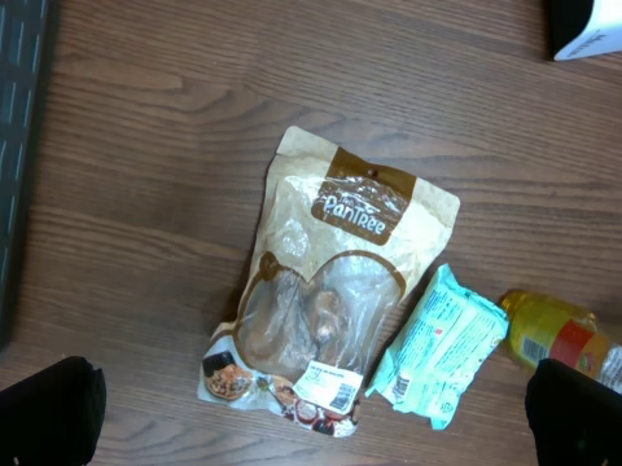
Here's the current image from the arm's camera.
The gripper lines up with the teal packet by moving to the right.
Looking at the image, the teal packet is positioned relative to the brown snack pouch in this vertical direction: down.
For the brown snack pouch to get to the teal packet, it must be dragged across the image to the right.
